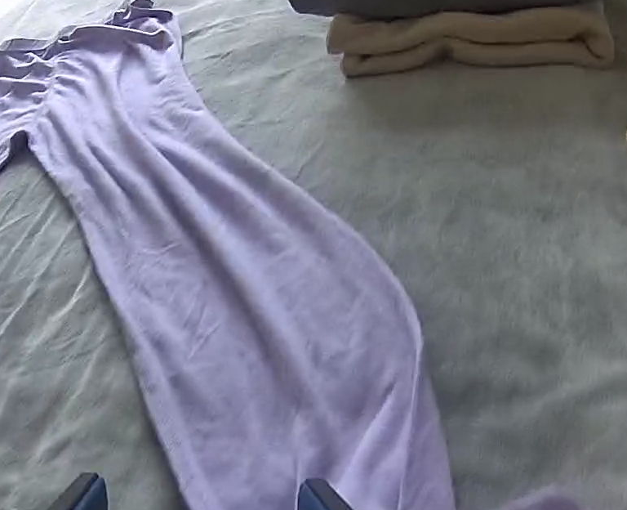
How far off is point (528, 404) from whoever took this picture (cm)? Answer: 19.5 cm or so.
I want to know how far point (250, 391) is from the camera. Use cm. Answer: That's 22.6 cm.
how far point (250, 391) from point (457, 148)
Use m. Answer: My estimate is 0.165 m.
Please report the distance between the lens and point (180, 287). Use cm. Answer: 27.6 cm or so.
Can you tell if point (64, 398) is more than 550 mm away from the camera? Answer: no
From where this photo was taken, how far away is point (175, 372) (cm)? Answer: I'd say 24.0 cm.
